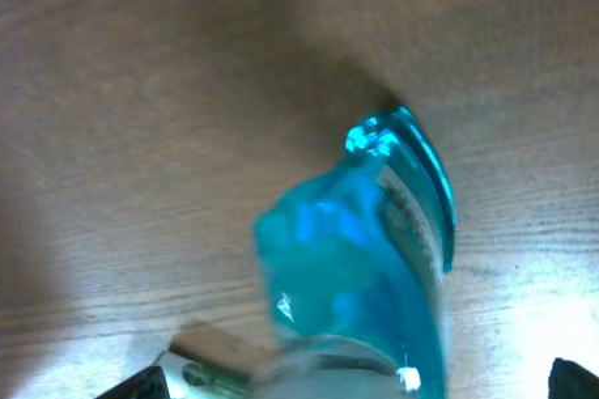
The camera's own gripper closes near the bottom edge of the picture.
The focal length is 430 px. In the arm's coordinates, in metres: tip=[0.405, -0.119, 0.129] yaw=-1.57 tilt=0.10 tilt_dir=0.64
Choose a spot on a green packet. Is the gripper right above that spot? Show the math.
Green packet: at (207, 387)
Where the gripper would land: (360, 210)
Error right in the picture: about -0.090 m
Error up in the picture: about -0.108 m
Picture right, in the arm's axes = (cos(yaw), sin(yaw)) = (cos(-1.57), sin(-1.57)) = (0.001, -1.000)
Picture up, in the arm's axes = (-sin(yaw), cos(yaw)) = (1.000, 0.001)
Move = error right * picture right + error up * picture up = -0.090 * (0.001, -1.000) + (-0.108) * (1.000, 0.001) = (-0.108, 0.090) m
Goal = tip + move = (0.405, -0.119) + (-0.108, 0.090) = (0.297, -0.029) m
Length of the move = sqrt((-0.108)^2 + 0.090^2) = 0.141 m
Lined up (within 0.02 m)? 0.141 >= 0.02, so no
